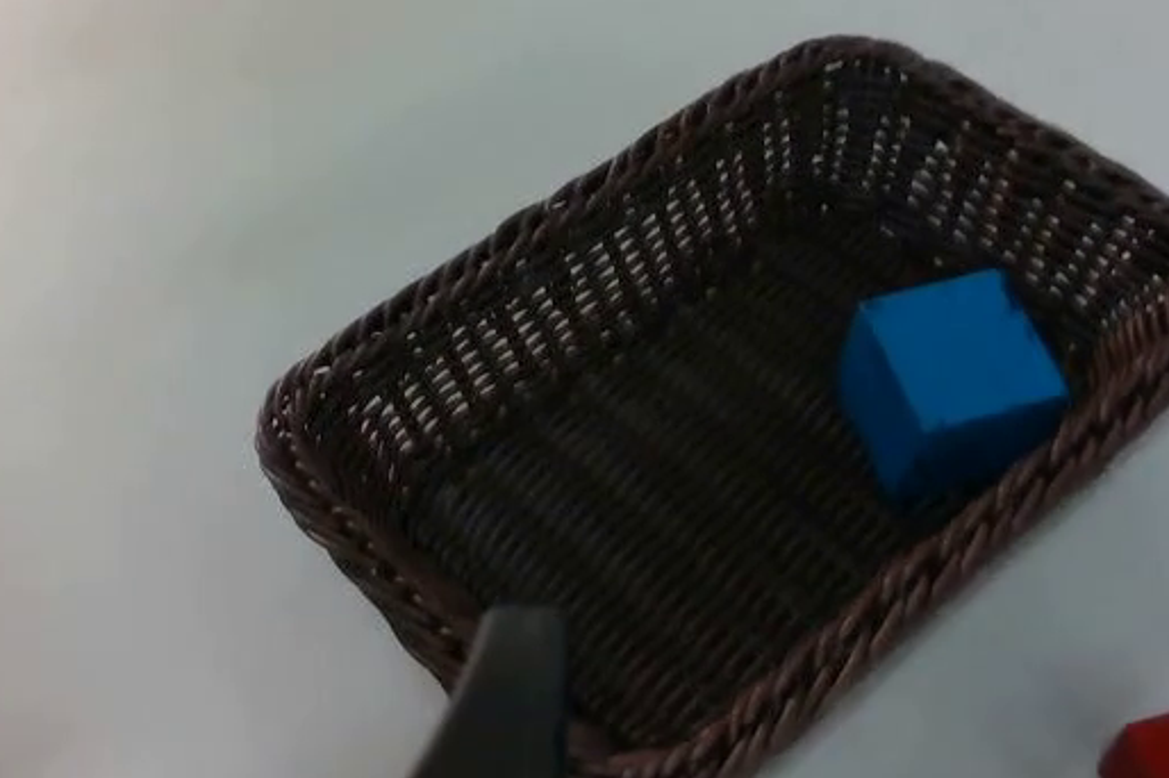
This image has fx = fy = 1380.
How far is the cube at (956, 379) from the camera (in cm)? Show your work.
Physical span ≈ 6.7 cm
Endpoints: (855, 429), (1041, 339)
Apparent span = √((1041 − 855)² + (429 − 339)²) = 207 px
Depth = focal length × physical span / apparent span = 1380 × 6.7 / 207 = 44.7 cm
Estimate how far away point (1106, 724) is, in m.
0.433
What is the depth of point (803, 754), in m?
0.431
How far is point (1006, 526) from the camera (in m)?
0.397
